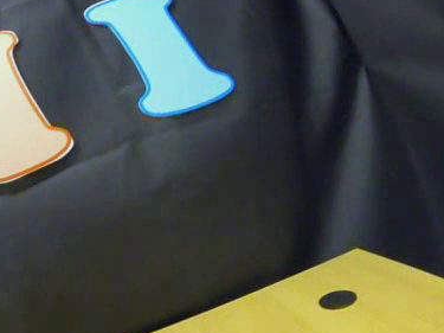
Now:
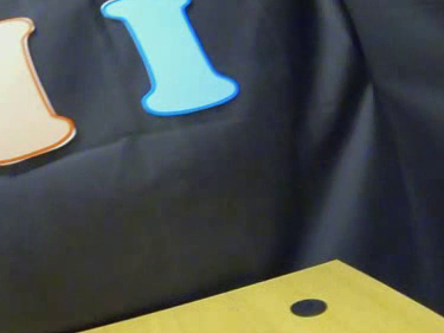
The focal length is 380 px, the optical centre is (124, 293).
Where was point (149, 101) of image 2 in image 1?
[146, 103]
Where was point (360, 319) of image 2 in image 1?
[393, 305]
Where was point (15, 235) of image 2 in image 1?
[24, 254]
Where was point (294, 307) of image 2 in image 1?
[322, 301]
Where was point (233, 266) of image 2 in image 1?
[253, 265]
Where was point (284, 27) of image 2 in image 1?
[268, 18]
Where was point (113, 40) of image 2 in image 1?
[100, 46]
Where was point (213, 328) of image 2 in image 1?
[243, 332]
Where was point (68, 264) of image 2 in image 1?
[82, 280]
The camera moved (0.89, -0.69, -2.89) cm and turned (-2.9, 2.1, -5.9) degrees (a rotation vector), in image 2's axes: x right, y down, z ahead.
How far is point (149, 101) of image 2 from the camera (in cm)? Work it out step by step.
Same point in image 1: (146, 103)
Lens distortion: too large to triangulate
Estimated depth ≈ 52.3 cm
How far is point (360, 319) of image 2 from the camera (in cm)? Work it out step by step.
Same point in image 1: (393, 305)
Lens distortion: too large to triangulate
Estimated depth ≈ 42.2 cm
